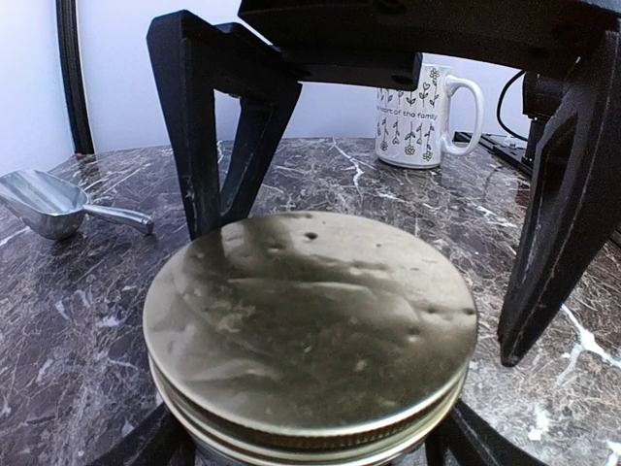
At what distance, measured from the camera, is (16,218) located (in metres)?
0.282

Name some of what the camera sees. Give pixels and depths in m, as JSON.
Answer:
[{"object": "metal scoop", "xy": [49, 199], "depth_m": 0.237}]

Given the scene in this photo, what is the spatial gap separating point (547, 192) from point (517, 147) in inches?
18.84

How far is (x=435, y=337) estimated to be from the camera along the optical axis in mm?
63

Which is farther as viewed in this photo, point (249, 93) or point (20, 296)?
point (20, 296)

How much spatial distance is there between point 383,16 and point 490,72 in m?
0.586

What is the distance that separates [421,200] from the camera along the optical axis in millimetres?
288

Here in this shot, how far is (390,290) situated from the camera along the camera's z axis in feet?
0.251

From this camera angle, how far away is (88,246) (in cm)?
23.0

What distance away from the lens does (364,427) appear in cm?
4.6

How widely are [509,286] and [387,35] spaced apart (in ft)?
0.262

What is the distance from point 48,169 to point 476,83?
0.792 metres

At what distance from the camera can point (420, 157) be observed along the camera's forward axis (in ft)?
1.141

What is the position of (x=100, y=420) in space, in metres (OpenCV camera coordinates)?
(-0.085, 0.078, 0.107)

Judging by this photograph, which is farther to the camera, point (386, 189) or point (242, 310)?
point (386, 189)

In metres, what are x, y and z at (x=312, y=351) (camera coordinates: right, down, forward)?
(0.002, 0.022, 0.061)

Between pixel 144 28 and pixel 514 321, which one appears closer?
pixel 514 321

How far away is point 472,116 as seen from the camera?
0.541m
